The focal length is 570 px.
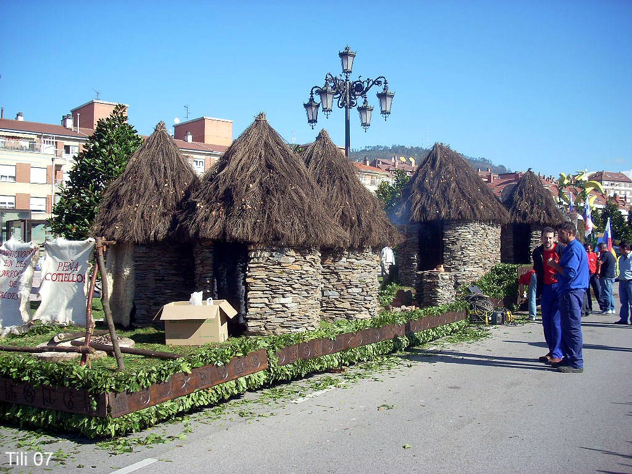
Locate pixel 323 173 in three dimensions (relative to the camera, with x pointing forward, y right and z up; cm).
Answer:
(1527, 19, 172)

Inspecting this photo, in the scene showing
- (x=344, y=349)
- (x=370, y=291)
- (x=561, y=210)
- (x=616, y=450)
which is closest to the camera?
(x=616, y=450)

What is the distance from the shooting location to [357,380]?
29.6ft

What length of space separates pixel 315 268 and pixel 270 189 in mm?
1904

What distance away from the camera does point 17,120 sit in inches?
2101

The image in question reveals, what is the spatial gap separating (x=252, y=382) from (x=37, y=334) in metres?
5.24

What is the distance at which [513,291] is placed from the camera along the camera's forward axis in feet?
58.0

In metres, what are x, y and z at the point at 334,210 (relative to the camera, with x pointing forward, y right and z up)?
(14.63, 0.47, 0.69)

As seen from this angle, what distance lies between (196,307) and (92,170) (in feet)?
24.4

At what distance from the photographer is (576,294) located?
892cm

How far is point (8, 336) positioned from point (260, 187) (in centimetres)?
544

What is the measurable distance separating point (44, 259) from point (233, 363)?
13.6 feet

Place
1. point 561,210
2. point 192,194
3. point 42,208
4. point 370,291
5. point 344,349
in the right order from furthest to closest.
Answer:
point 42,208 > point 561,210 > point 370,291 > point 192,194 > point 344,349

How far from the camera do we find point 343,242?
1338cm

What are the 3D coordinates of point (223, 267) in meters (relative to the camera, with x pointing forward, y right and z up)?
(11.51, -1.89, -0.62)

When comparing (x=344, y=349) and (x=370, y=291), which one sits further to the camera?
(x=370, y=291)

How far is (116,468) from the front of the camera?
208 inches

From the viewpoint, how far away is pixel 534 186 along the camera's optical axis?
23.9 m

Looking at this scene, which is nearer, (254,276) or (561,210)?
(254,276)

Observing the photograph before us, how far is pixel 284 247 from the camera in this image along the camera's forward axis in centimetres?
1119

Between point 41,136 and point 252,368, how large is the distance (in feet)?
151

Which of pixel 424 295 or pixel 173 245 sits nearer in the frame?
pixel 173 245

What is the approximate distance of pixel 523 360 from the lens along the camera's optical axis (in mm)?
10211
